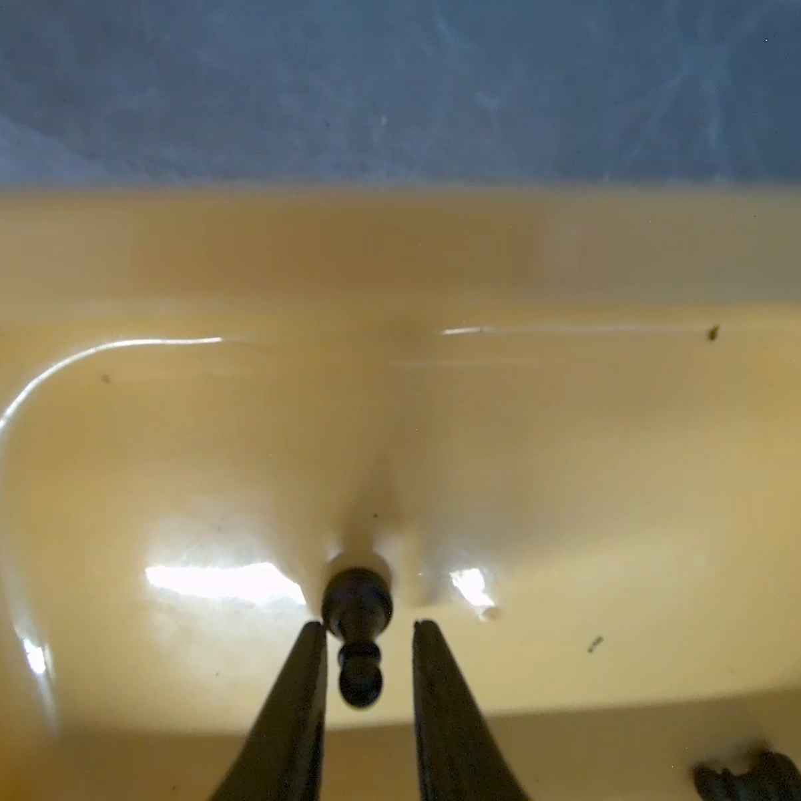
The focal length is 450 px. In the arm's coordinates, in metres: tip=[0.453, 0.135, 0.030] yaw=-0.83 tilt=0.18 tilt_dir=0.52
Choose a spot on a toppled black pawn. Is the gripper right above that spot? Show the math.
Toppled black pawn: at (354, 605)
Going straight down, the gripper lands at: (363, 644)
Offset right in the picture ≈ -0.002 m
Offset up in the picture ≈ 0.004 m
Picture right, in the arm's axes = (cos(yaw), sin(yaw)) = (cos(-0.83), sin(-0.83)) = (0.675, -0.738)
Picture up, in the arm's axes = (-sin(yaw), cos(yaw)) = (0.738, 0.675)
Move = offset right × picture right + offset up × picture up = -0.002 × (0.675, -0.738) + 0.004 × (0.738, 0.675) = (0.002, 0.004) m
Target = tip + move = (0.453, 0.135) + (0.002, 0.004) = (0.455, 0.139) m
Distance to move = √(0.002² + 0.004²) = 0.004 m
Lined up (within 0.02 m)? 0.004 < 0.02, so yes
